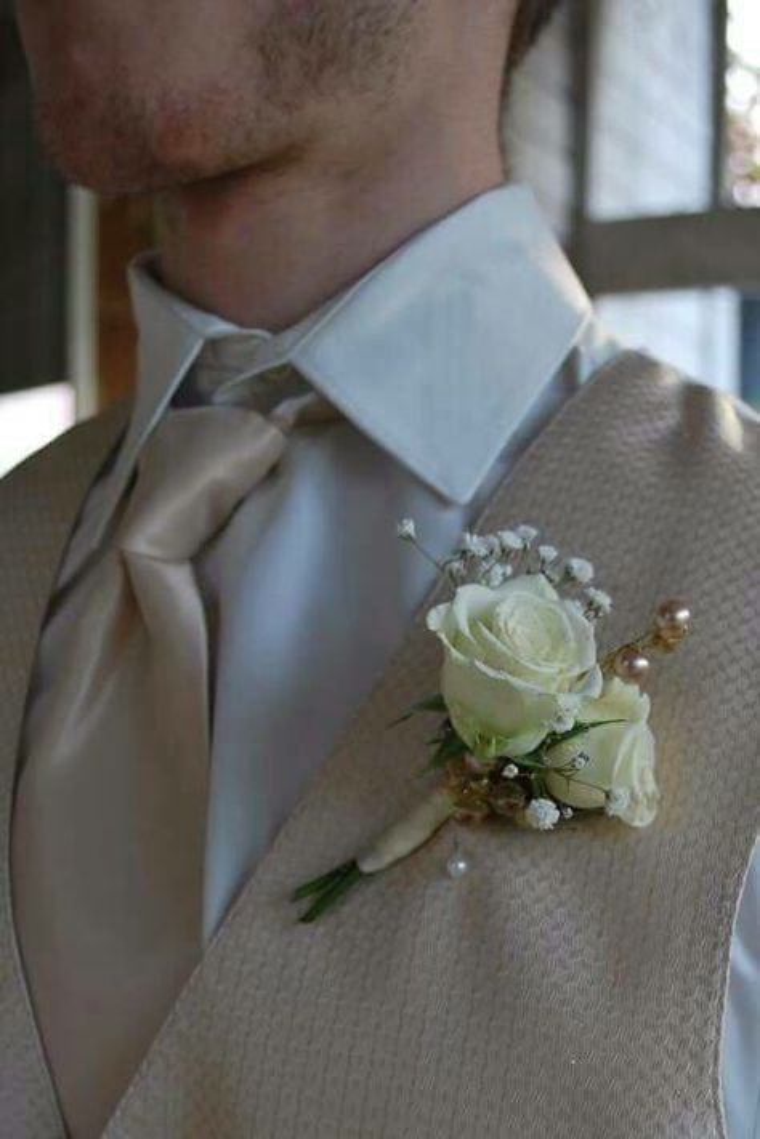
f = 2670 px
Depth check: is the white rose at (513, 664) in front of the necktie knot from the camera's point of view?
yep
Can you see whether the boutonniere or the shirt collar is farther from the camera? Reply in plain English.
Farther: the shirt collar
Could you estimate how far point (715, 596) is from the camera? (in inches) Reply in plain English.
The depth is 29.8 in.
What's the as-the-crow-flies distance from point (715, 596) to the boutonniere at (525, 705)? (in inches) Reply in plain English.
It's about 2.9 in.
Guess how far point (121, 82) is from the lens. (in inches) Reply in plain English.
It's roughly 32.8 in from the lens.
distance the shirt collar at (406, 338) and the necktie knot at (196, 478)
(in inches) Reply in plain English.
About 3.1 in apart.
